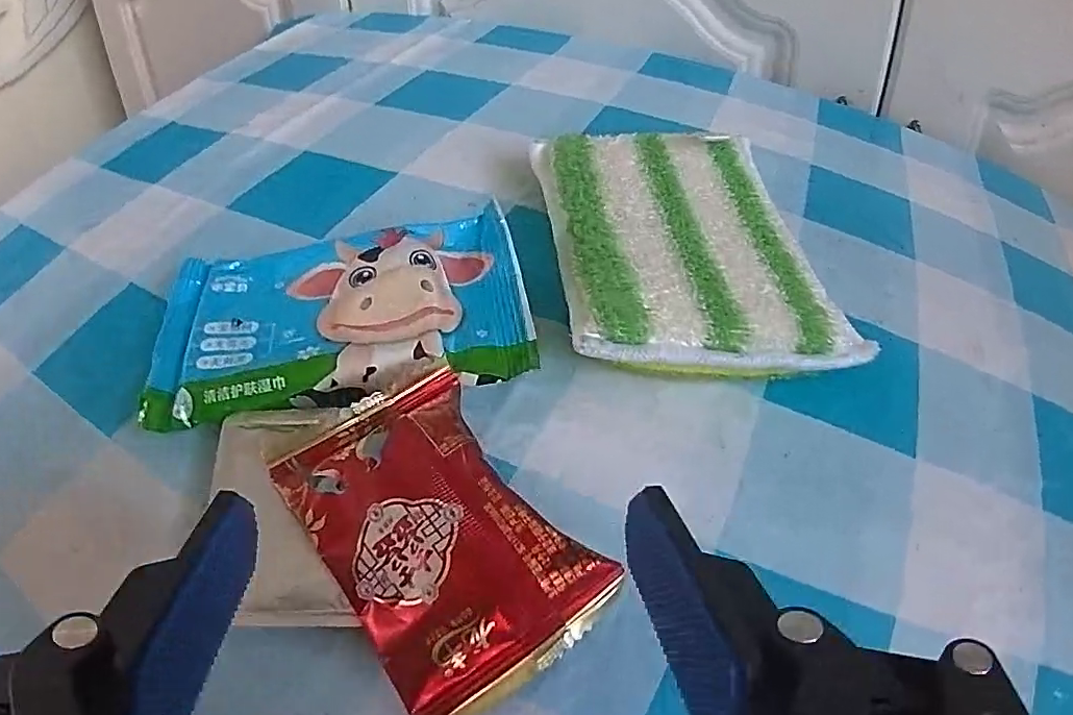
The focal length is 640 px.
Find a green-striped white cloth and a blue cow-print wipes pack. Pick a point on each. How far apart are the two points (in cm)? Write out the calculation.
Green-striped white cloth: pixel (684, 269), depth ≈ 18.9 cm
Blue cow-print wipes pack: pixel (315, 325), depth ≈ 19.1 cm
Offset across the image ≈ 11.5 cm
Depth offset = 19.1 - 18.9 = 0.2 cm
Total distance = √(offset across the image² + depth offset²) = √(11.5² + 0.2²) = 11.5 cm
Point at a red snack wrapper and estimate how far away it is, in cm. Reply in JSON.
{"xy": [465, 589], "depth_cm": 12.3}
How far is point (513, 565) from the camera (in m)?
0.124
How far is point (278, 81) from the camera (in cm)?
37.3
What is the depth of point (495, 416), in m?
0.183
